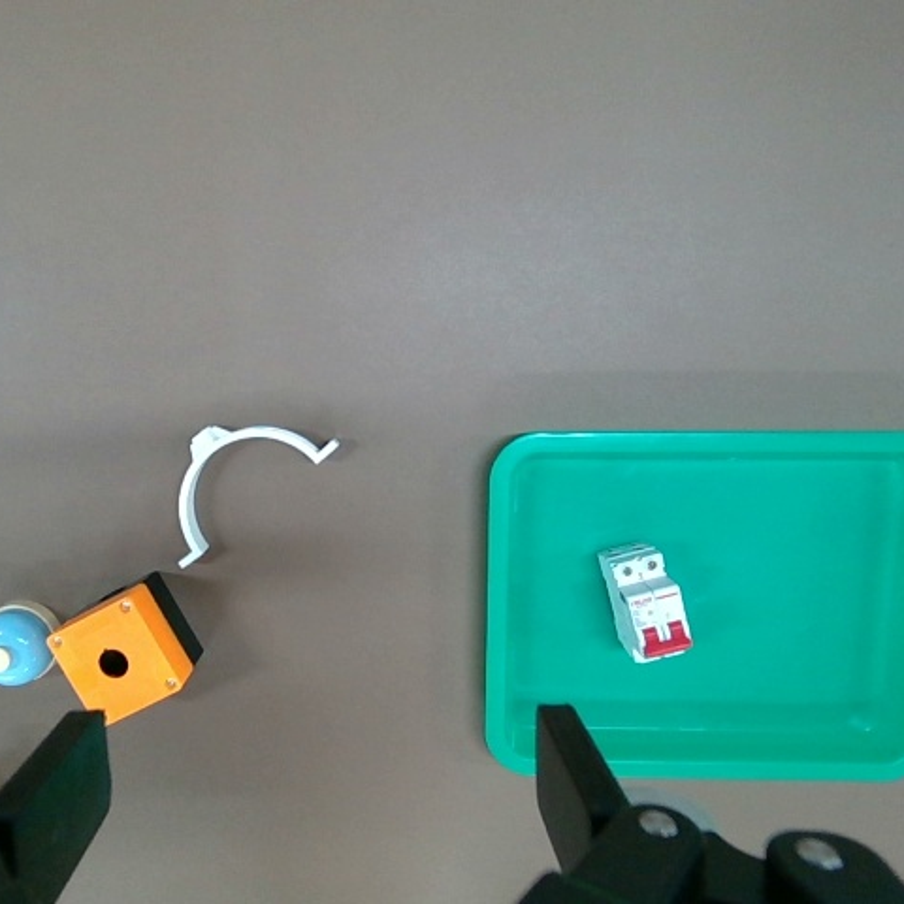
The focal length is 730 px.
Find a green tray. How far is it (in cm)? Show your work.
Location: (807, 545)
Opposite edges: (724, 434), (724, 776)
Apparent size = 776 − 434 = 342 px
Physical size ≈ 26.5 cm
Distance from the camera = focal length × physical size / apparent size = 730 × 26.5 / 342 = 56.6 cm
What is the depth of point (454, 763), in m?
0.59
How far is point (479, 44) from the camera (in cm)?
50.5
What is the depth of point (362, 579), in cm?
56.9
